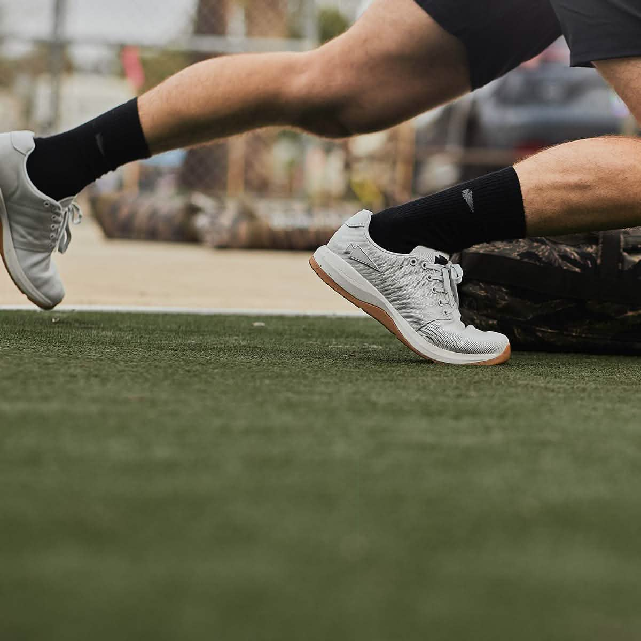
[request] Depth estimate for the gum rubber outsole located at <388, 320>, please.
[reply] about 2.19 m
[request] please estimate depth for the white sneaker located at <407, 295>
[reply] about 2.17 m
[request] Say whether the mesh upper located at <413, 291> is located less than 1 m from the camera that shot this. Reply YES or NO.
[reply] NO
[request] What depth does the camera see the point at <524, 253> at?
[reply] about 2.41 m
[request] What's the distance from my viewpoint to the point at <511, 530>?
[reply] about 1.39 m
